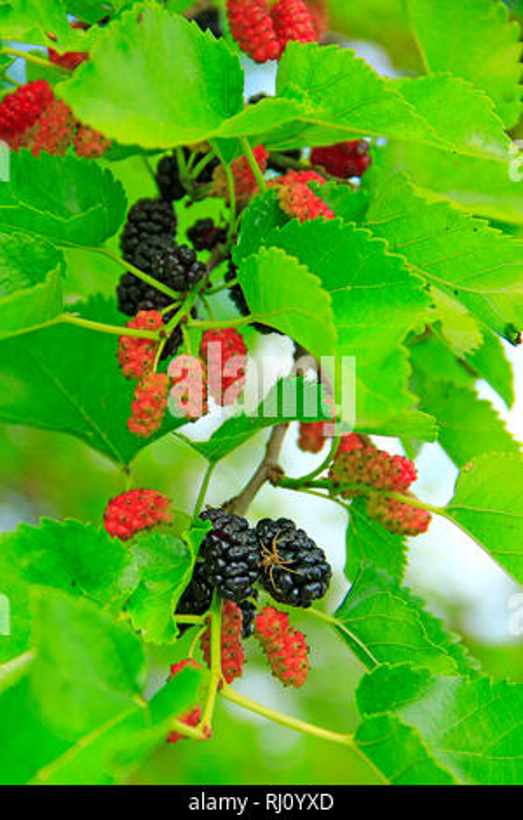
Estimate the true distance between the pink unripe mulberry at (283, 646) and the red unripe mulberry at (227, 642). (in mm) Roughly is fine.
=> 16 mm
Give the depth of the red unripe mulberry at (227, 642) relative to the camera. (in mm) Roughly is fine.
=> 336 mm
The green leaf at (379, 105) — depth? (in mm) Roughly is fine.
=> 298 mm
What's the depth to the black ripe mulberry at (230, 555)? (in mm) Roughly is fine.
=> 328 mm
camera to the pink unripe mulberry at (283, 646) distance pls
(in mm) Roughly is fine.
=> 345 mm
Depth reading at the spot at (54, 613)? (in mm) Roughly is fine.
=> 273 mm
